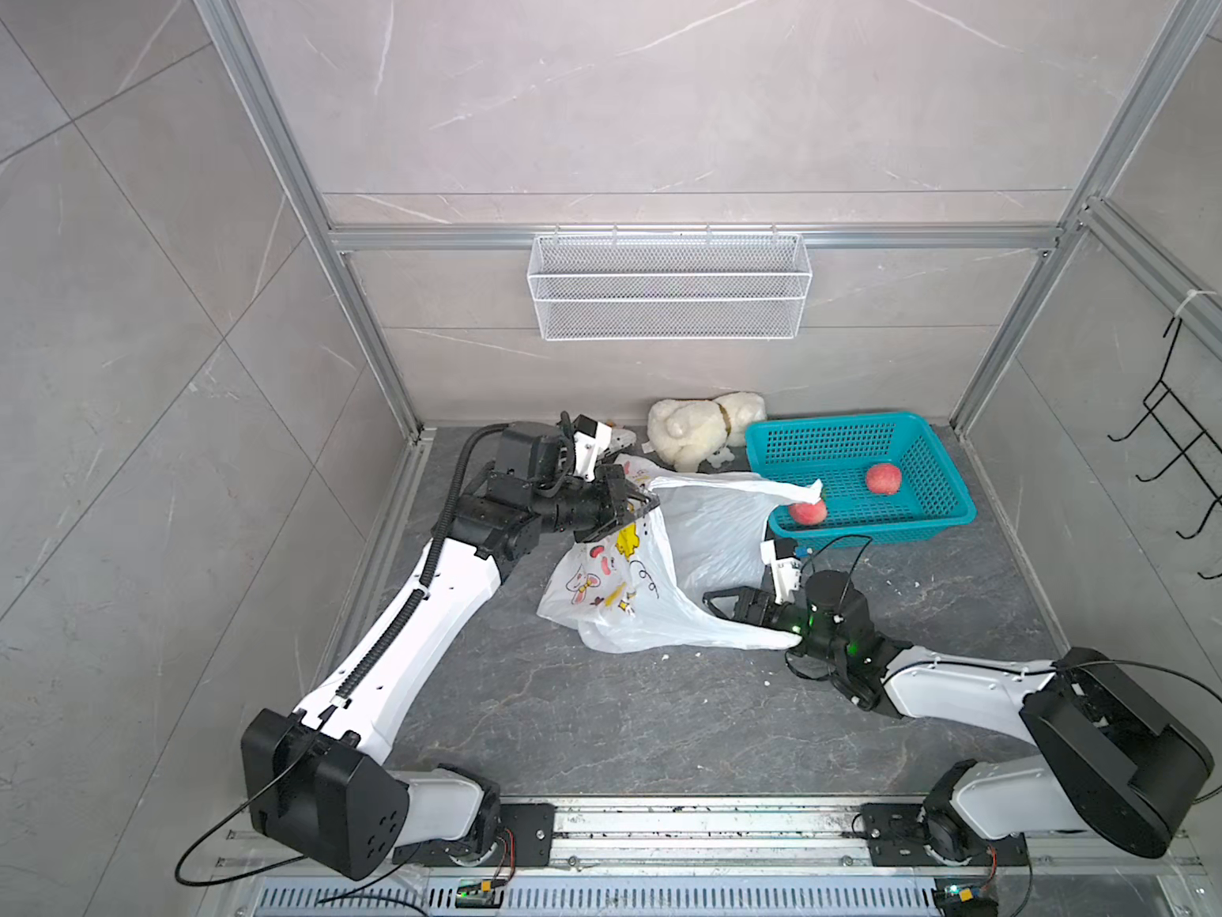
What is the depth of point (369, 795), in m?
0.409
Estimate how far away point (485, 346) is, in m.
1.126
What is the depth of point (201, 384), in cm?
70.5
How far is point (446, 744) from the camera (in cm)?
82.8
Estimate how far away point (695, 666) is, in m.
0.898
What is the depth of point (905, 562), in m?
1.014
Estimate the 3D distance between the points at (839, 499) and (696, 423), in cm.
31.4
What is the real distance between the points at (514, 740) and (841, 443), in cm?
77.8
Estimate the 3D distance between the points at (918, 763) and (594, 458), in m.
0.637
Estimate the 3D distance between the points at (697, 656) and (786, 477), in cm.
41.0
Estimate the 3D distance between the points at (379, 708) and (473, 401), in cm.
89.6
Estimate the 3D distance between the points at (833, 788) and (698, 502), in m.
0.452
